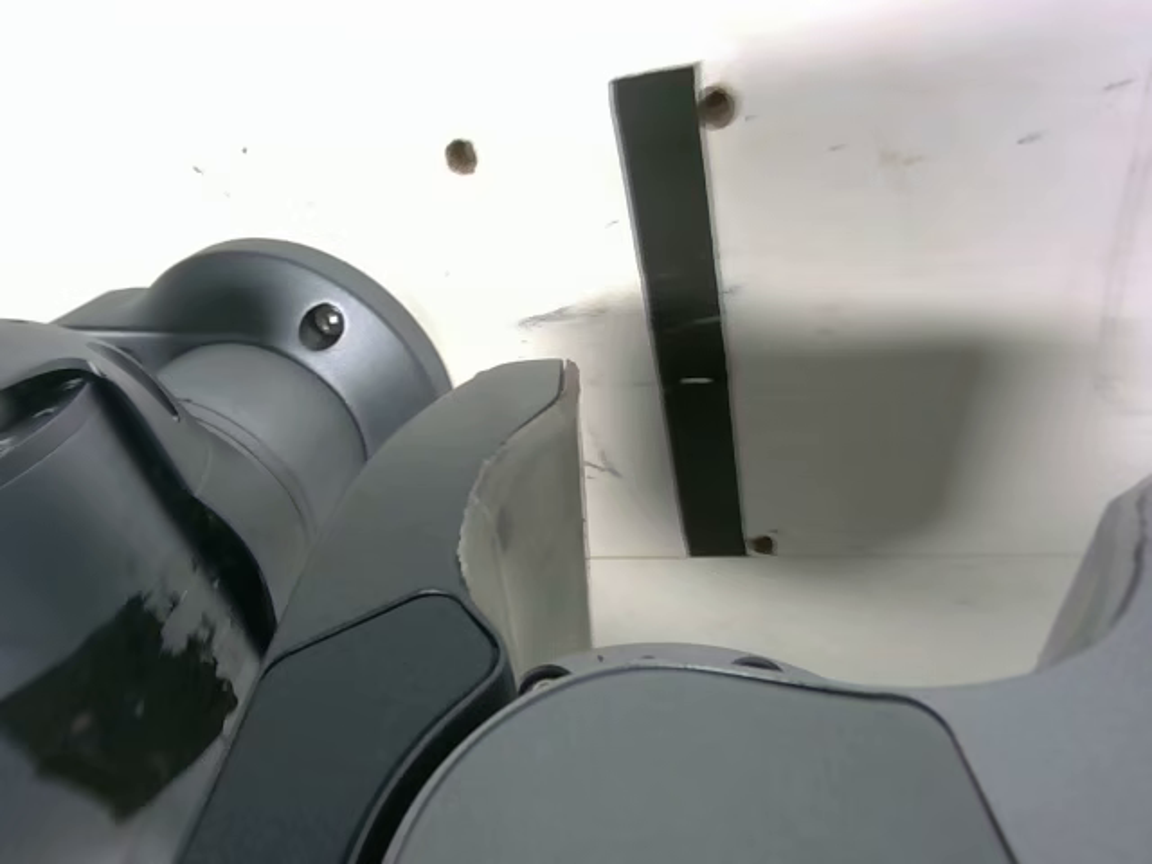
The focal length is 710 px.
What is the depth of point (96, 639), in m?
0.13
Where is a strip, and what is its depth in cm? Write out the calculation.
Position in the image: (684, 324)
Edges: (647, 317), (721, 310)
Apparent span = √((721 - 647)² + (317 - 310)²) = 74 px
Actual span ≈ 2.0 cm
Depth = focal length × actual span / apparent span = 710 × 2.0 / 74 = 19.2 cm
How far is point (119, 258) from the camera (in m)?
0.21
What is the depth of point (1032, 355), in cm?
17.8
